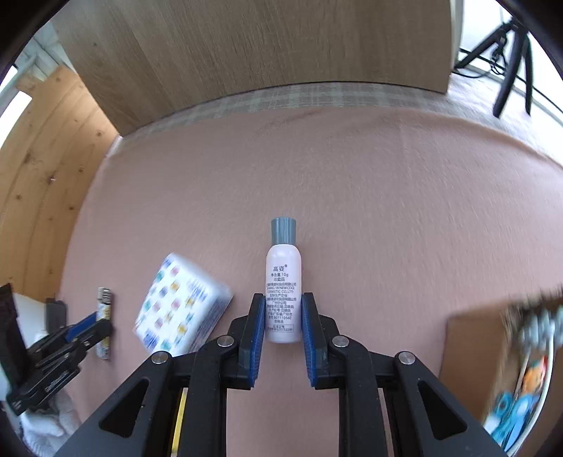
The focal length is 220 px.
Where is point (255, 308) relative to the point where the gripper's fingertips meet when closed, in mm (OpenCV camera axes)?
(-15, -4, -24)

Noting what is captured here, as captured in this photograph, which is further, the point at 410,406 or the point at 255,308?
the point at 255,308

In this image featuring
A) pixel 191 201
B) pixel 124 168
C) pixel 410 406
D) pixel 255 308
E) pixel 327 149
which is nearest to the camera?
pixel 410 406

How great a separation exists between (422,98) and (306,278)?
24.2cm

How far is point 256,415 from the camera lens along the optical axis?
0.12 metres

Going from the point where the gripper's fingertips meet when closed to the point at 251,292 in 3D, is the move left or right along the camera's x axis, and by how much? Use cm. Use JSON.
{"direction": "left", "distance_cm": 2.3}

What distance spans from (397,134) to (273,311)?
0.18 metres

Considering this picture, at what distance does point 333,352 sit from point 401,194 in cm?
12.7

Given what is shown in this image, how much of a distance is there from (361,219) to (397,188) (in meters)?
0.04

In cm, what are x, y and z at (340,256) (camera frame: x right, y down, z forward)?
(3.9, 0.8, 14.3)

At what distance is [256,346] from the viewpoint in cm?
8.0

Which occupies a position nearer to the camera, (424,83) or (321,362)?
(321,362)

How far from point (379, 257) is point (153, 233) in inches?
8.22

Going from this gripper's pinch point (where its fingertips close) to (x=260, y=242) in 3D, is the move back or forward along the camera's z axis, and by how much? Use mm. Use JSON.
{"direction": "forward", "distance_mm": 32}

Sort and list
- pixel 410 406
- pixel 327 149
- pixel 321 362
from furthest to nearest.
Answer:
1. pixel 327 149
2. pixel 321 362
3. pixel 410 406

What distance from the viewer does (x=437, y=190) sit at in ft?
0.45

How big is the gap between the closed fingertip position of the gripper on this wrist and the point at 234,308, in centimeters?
4.3

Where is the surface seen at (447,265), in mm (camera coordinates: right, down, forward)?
(116, 15, 119)

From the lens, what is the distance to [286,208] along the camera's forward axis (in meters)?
0.16

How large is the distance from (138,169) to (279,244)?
0.27 metres

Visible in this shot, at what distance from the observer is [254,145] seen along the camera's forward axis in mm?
196

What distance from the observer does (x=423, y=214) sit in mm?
135

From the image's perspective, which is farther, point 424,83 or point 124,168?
point 124,168

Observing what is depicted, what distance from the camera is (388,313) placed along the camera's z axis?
0.404ft

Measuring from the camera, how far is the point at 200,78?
219mm

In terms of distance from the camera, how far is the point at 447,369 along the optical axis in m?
0.09

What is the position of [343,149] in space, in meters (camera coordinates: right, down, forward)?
(0.052, -0.081, 0.168)
